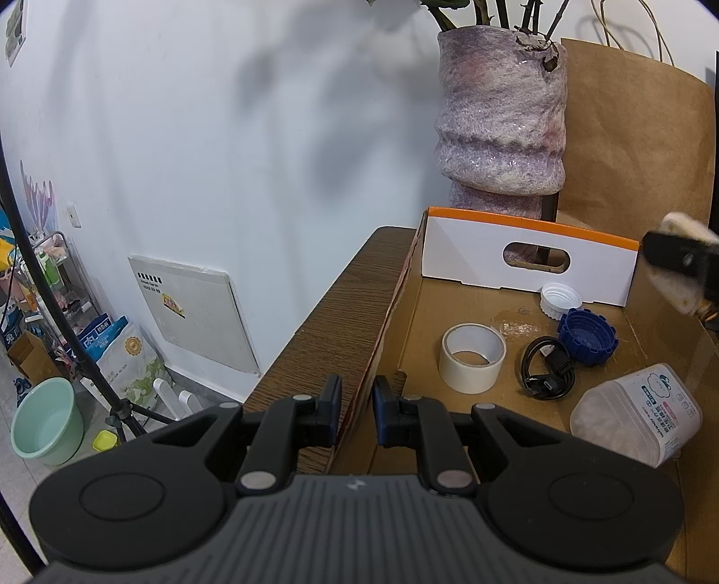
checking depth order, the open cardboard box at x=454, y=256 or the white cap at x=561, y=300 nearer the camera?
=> white cap
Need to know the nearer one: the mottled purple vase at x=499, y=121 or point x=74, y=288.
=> mottled purple vase at x=499, y=121
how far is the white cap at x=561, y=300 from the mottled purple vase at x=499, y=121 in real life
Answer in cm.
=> 16.8
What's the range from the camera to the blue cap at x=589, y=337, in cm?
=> 23.2
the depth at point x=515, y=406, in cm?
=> 20.4
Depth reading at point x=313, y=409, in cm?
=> 10.1
